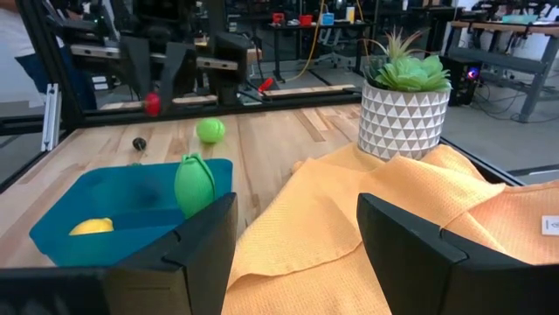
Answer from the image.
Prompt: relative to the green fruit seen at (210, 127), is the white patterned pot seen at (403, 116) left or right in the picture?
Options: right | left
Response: right

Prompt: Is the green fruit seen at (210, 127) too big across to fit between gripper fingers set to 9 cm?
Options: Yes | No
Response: No

